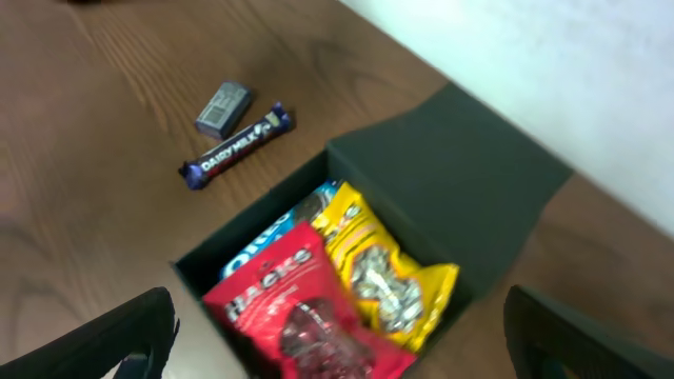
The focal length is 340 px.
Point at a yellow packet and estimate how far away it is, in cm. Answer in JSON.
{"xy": [401, 291], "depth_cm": 30.6}
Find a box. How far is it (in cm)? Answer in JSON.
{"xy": [457, 180], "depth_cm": 37.8}
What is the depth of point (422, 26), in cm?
51.6
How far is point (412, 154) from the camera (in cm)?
38.2
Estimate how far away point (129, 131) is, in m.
0.448
